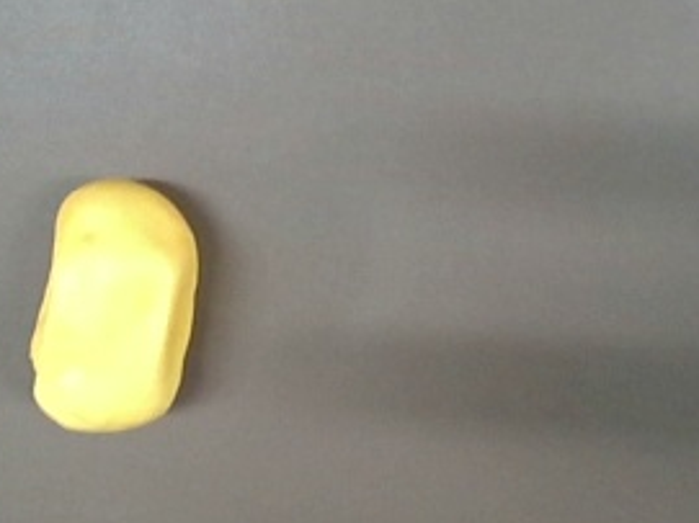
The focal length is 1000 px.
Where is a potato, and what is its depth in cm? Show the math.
Position in the image: (119, 305)
Edge pixels: (93, 432), (143, 184)
Size in the image = sqrt((143 - 93)^2 + (432 - 184)^2) = 253 px
Physical size ≈ 8.9 cm
Depth = focal length * physical size / size in the image = 1000 * 8.9 / 253 = 35.2 cm
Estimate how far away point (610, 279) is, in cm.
37.7
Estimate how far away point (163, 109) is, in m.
0.375
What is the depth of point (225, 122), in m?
0.374
